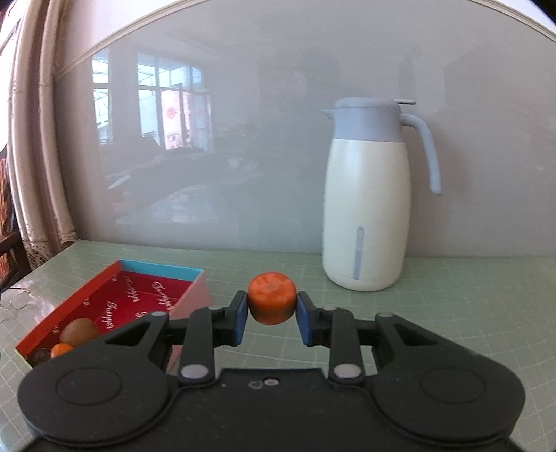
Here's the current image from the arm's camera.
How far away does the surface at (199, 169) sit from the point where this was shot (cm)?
48.6
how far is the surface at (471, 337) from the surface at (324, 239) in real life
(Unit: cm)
25.2
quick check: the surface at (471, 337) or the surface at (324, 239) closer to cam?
surface at (471, 337)
